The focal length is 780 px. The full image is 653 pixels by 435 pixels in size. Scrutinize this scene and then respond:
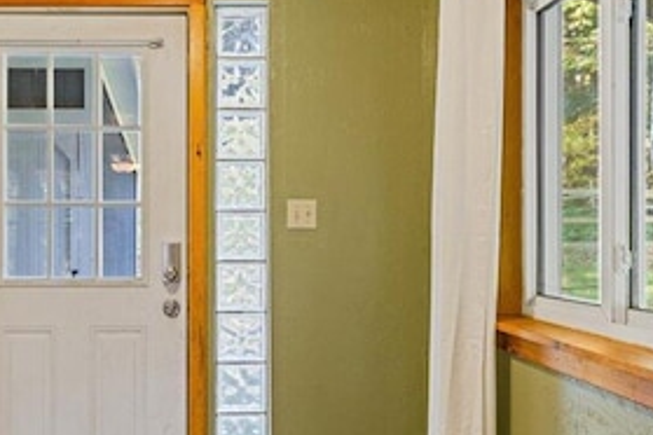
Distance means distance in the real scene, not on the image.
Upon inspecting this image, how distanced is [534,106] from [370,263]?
912 mm

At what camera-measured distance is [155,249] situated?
2851 millimetres

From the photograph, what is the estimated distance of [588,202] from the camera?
80.4 inches

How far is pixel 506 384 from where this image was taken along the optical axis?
2.24m

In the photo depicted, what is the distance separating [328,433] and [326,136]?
3.63 feet

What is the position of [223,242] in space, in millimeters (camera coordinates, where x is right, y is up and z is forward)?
(-398, -92, 2930)

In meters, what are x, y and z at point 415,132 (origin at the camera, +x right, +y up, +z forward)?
(0.32, 0.32, 2.98)

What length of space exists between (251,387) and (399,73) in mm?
1310

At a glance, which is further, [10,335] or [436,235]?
[10,335]

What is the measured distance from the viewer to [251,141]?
9.66 ft

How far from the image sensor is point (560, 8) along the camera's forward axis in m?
2.21

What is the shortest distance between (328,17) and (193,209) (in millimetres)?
878

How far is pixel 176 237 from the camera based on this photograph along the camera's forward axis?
2.86 meters

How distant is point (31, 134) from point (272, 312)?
1.12 m

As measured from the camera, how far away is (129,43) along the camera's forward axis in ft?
9.27

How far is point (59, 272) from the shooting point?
2810 mm

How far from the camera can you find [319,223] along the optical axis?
2.93 metres

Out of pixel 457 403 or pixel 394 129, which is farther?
pixel 394 129

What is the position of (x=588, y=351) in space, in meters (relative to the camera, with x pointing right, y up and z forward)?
(0.54, -0.28, 1.74)

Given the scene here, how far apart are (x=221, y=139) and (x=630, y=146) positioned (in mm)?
1513

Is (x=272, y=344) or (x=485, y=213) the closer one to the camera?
(x=485, y=213)
